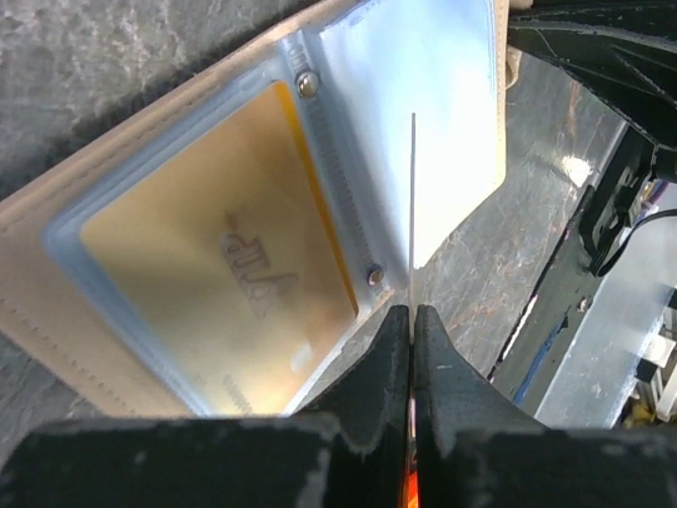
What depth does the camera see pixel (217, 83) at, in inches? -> 4.6 inches
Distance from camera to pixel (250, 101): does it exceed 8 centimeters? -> Yes
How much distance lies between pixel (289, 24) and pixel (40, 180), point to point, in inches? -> 2.4 inches
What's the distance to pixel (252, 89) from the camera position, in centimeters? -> 11.8 centimeters
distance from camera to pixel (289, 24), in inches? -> 4.9 inches
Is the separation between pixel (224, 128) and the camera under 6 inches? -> Yes
